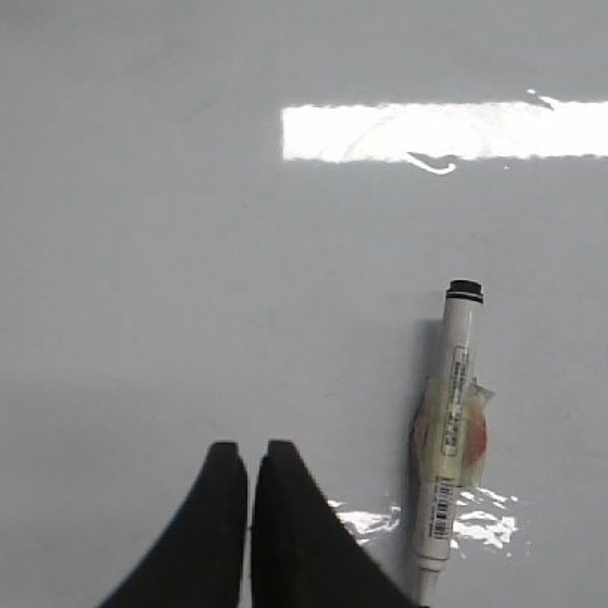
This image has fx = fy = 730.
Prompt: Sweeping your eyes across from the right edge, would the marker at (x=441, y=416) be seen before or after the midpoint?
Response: before

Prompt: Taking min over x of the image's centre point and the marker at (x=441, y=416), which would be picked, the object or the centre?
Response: the centre

